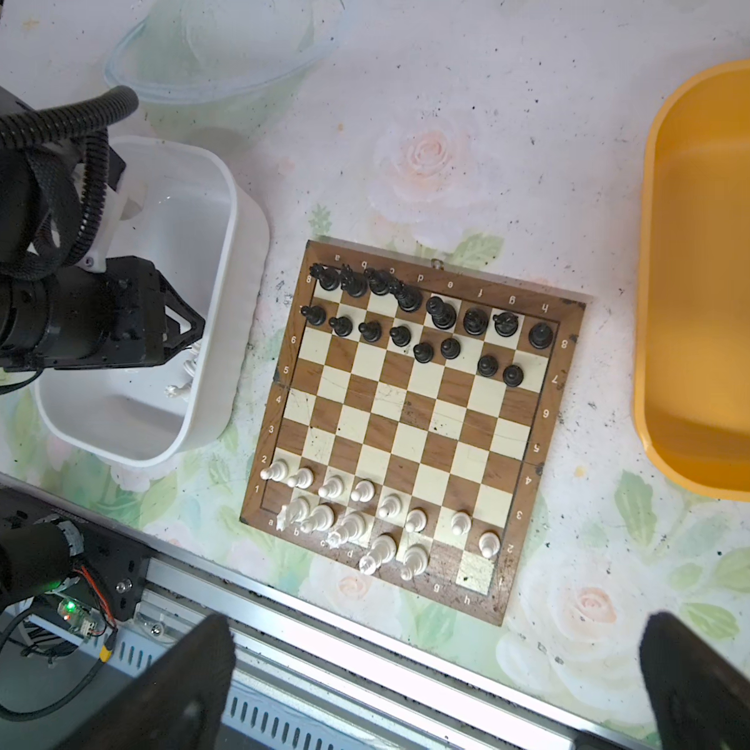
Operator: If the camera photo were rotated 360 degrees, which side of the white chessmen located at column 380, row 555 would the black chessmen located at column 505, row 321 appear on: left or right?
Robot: Right.
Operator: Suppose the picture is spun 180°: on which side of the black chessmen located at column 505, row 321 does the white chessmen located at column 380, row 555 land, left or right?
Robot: Right.
